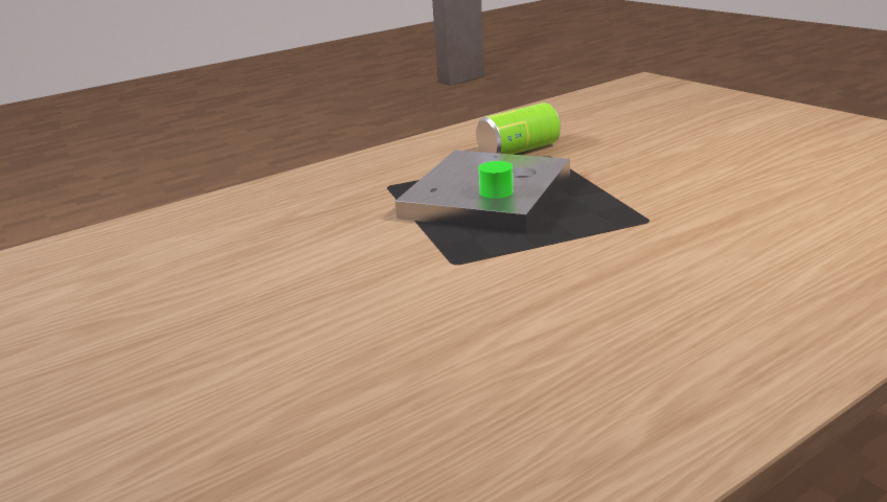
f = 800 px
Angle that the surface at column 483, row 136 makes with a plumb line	0 deg
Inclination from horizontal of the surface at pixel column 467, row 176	0 deg
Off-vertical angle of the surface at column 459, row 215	0 deg
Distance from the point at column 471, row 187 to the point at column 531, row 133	0.210 m
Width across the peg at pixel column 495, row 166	0.044 m
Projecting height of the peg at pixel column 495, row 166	0.035 m
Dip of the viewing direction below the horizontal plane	26 deg
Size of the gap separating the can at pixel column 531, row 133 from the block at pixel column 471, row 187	0.022 m
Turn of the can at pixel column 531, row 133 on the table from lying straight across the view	31 deg
